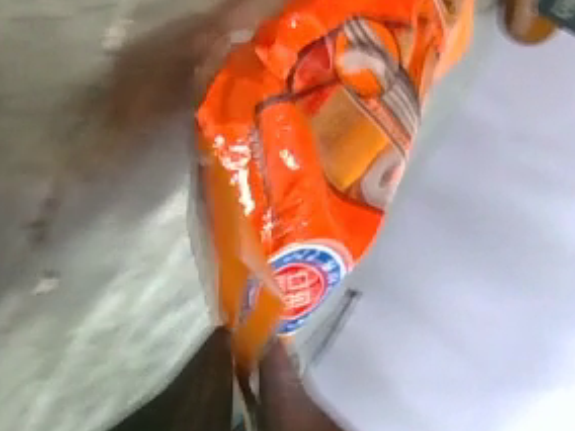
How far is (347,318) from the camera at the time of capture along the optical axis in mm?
856

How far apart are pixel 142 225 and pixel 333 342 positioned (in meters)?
0.71

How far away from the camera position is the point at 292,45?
0.498ft

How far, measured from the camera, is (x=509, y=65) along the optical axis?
724 millimetres

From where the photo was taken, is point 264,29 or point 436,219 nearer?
point 264,29

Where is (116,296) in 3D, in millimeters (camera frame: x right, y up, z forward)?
(-42, -20, 193)

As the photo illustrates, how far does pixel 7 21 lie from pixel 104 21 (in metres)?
0.02

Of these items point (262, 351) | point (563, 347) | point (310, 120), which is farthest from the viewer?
point (563, 347)

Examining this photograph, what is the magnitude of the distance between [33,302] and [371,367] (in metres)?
0.74

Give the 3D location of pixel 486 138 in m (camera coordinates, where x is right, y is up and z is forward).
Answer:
(0.187, 0.072, 0.750)

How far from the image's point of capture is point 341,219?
15.0 cm

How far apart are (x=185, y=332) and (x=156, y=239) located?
88mm

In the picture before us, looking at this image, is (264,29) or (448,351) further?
(448,351)

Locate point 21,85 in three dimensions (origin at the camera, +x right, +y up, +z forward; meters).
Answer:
(-0.038, 0.018, 0.112)

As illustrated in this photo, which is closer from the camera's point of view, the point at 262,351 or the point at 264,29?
the point at 262,351

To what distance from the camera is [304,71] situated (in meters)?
0.15

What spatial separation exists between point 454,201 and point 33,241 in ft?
2.21

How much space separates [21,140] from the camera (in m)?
0.12

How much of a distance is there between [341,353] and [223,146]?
2.475ft

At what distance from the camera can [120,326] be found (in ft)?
0.69

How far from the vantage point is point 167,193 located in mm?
186

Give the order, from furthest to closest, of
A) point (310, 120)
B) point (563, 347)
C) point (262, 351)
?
point (563, 347), point (310, 120), point (262, 351)

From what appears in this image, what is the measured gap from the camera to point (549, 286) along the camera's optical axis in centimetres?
76.9
